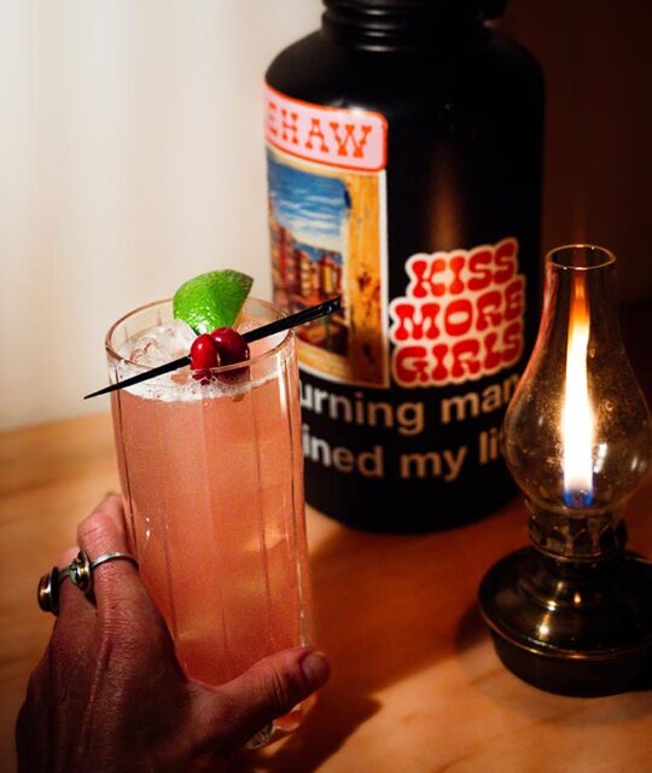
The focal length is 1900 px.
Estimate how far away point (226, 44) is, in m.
0.86
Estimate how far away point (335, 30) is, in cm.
76.8
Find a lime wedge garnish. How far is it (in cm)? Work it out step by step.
Position in the image: (211, 300)
Endpoints: (175, 317), (252, 279)
Size in pixels = √((252 - 175)² + (317 - 279)²) = 86 px
Real size ≈ 3.1 cm
Depth = focal length · real size / size in pixels = 1900 · 3.1 / 86 = 68.5 cm
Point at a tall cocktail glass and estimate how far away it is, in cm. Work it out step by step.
Position in the image: (215, 498)
Endpoints: (168, 302), (266, 737)
Size in pixels = √((266 - 168)² + (737 - 302)²) = 446 px
Real size ≈ 16.4 cm
Depth = focal length · real size / size in pixels = 1900 · 16.4 / 446 = 69.9 cm
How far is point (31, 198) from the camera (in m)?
0.86
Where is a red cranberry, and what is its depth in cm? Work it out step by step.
Position in the image: (204, 358)
Endpoints: (203, 383), (205, 333)
Size in pixels = √((205 - 203)² + (383 - 333)²) = 50 px
Real size ≈ 1.7 cm
Depth = focal length · real size / size in pixels = 1900 · 1.7 / 50 = 64.6 cm
